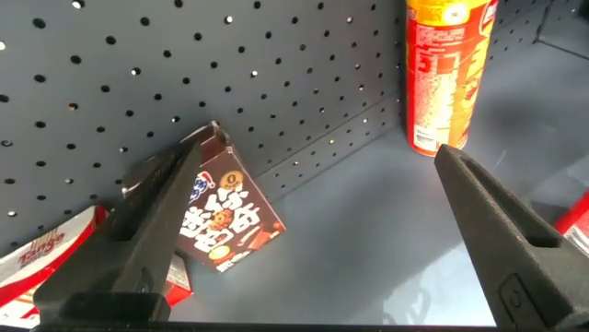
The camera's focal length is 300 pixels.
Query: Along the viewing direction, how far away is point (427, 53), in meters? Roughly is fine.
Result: 0.27 meters.
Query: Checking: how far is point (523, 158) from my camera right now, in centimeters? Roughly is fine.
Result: 33 centimeters.
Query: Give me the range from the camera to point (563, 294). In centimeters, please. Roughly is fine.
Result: 7 centimeters.
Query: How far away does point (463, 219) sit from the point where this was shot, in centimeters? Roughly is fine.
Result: 10 centimeters.
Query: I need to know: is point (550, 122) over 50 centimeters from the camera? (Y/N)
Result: N.
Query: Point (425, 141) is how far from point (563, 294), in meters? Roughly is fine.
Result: 0.31 meters.
